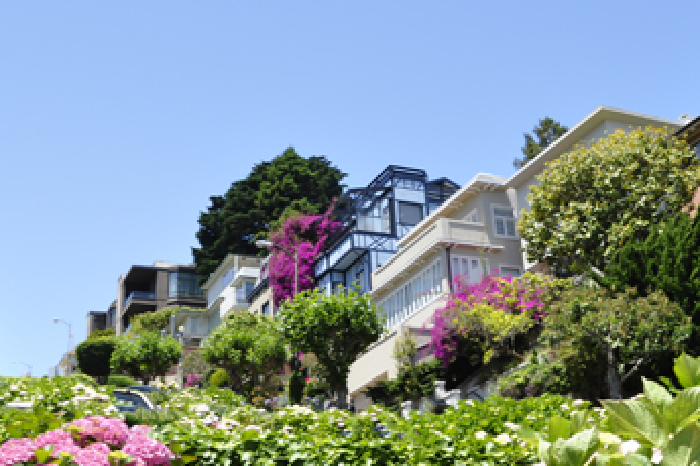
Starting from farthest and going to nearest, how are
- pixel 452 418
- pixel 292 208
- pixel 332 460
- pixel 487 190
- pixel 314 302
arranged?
pixel 292 208
pixel 487 190
pixel 314 302
pixel 452 418
pixel 332 460

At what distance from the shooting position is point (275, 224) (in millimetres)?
62418

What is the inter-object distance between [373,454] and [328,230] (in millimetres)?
47625

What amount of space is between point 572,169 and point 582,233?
2.19m

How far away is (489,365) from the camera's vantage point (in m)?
31.4

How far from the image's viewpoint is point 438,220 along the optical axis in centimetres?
3859

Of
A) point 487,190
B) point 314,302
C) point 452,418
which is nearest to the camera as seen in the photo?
point 452,418

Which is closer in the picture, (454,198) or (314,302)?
(314,302)

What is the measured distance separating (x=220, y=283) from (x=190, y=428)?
207 ft

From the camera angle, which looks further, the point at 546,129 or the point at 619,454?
the point at 546,129

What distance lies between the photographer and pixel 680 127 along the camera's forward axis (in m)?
33.9

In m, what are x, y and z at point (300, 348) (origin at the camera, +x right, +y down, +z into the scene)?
(-1.54, 3.64, 28.06)

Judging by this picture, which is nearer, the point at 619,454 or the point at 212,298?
the point at 619,454

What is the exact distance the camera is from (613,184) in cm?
2738

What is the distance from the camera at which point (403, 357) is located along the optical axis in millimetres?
36354

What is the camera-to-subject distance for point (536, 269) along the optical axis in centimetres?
3625

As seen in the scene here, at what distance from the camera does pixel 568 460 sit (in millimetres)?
3720

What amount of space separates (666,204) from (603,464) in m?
24.6

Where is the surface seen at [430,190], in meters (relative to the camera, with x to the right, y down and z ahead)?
(4.86, -2.57, 52.90)

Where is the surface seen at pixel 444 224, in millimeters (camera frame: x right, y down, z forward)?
(4123, -353, 38162)

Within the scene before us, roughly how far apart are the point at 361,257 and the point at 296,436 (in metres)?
39.7

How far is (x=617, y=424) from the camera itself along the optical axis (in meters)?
3.89

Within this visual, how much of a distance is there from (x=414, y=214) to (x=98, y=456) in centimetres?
4491
